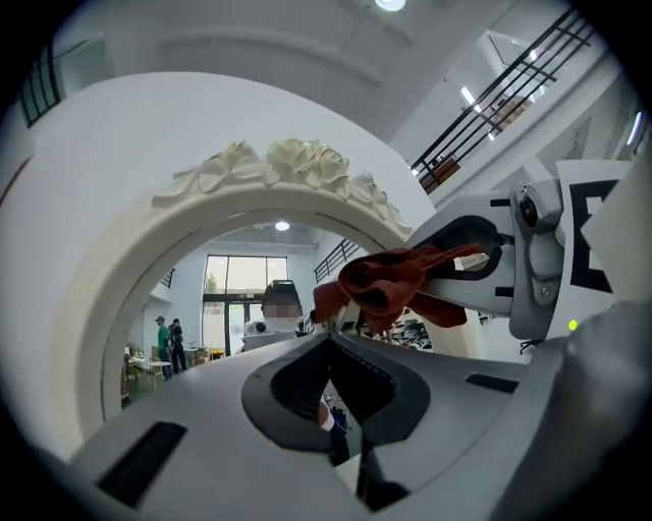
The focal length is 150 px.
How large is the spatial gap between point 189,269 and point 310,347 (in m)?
7.222

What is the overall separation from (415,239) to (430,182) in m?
2.912

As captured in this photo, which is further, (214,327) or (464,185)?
(214,327)

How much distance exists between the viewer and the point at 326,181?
0.554ft

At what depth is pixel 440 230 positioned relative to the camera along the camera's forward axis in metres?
0.115

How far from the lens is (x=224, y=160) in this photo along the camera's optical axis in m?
0.115

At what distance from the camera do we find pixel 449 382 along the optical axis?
0.128 feet

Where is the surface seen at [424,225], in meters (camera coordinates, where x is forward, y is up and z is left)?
(0.128, 0.031, -0.089)

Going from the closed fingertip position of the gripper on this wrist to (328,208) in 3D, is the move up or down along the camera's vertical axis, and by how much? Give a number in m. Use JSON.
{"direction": "up", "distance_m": 0.116}

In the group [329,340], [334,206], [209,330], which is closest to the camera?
[329,340]

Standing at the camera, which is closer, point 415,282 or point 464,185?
point 415,282

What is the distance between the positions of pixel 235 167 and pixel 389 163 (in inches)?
19.26

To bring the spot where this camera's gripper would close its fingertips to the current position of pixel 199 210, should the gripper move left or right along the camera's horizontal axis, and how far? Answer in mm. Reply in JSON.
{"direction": "left", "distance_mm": 123}

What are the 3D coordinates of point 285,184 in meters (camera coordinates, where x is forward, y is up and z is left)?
(0.152, 0.079, 0.045)

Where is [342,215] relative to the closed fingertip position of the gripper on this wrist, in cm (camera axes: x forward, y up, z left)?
(8.6, 11.0, -1.1)

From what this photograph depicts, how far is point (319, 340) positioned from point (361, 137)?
1.972ft

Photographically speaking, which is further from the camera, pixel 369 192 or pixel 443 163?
pixel 443 163

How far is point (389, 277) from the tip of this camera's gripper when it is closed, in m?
0.060

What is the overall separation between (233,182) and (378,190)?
17.3 centimetres

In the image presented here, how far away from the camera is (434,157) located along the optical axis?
2047 mm

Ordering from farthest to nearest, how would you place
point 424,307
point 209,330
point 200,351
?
1. point 209,330
2. point 200,351
3. point 424,307

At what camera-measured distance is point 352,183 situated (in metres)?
0.184

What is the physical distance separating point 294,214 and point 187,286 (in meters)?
6.985

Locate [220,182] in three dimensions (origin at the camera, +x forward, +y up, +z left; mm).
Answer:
(116, 70, 98)

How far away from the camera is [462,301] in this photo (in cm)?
9.0

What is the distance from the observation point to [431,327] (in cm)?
21.6

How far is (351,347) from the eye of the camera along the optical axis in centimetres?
8.4
